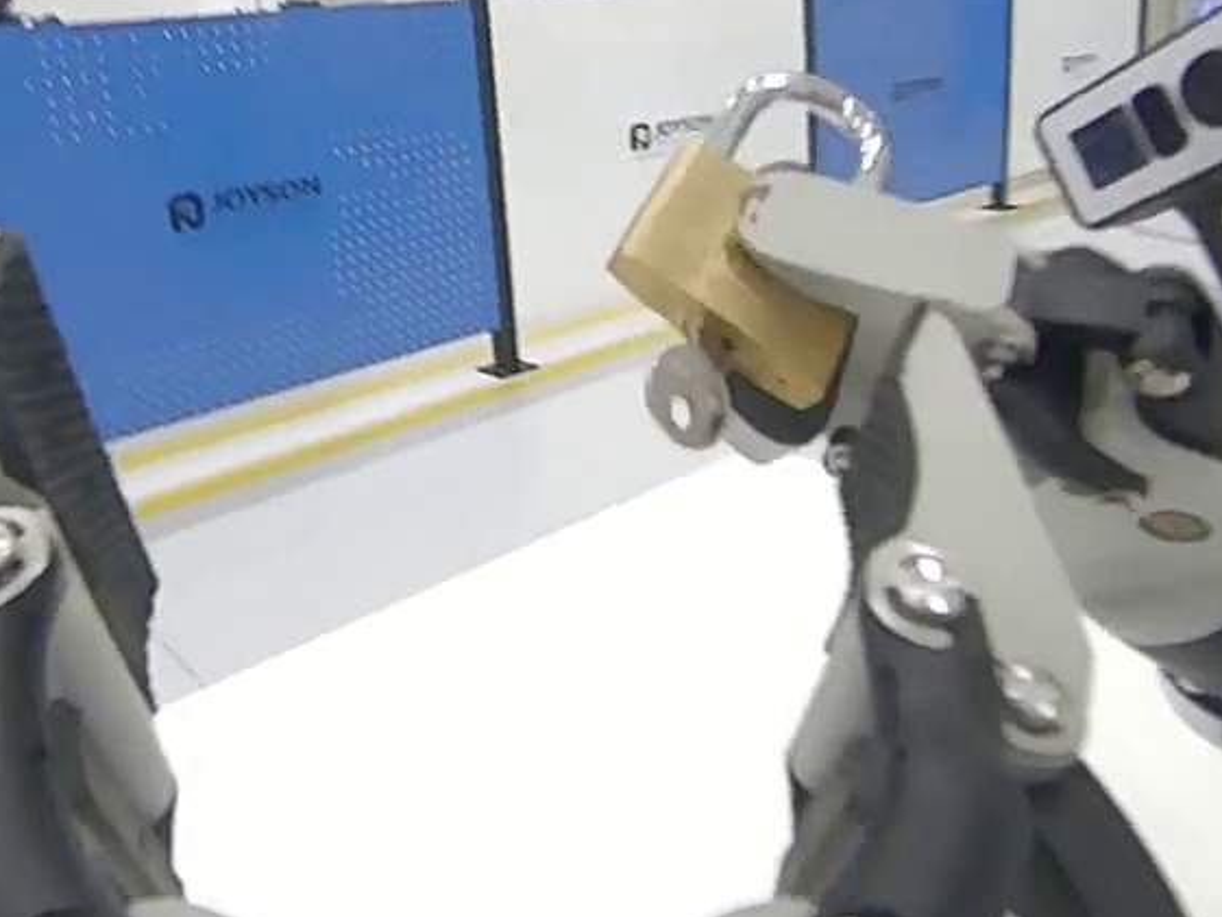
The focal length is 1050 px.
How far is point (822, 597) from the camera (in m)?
0.67
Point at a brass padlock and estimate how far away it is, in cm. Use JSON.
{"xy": [682, 258], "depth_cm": 18.8}
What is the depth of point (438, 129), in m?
2.71
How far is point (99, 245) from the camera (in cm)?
220.6
